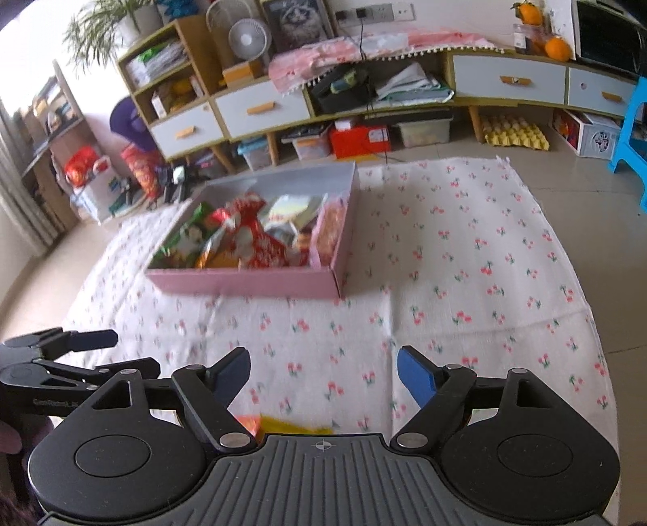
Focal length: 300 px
Operator: Which is farther out, the cherry-print cloth @ (465, 263) or the point at (81, 391)?
Robot: the cherry-print cloth @ (465, 263)
Operator: Measure the pink box @ (247, 283) to the cherry-print cloth @ (465, 263), straight line.
Robot: roughly 22.6 cm
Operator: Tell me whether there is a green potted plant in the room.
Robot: Yes, a leafy green plant in a white pot is at the upper left.
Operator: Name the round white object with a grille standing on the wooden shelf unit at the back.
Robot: A small electric fan.
Operator: From the camera, how far is the pink box @ (247, 283)?
Robot: roughly 30.9 cm
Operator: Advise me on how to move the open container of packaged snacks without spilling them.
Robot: Support it from underneath on both sides and keep it level as you lift.
Operator: In terms of depth, which comes first from the camera: the point at (335, 27) or the point at (399, 318)?
Robot: the point at (399, 318)
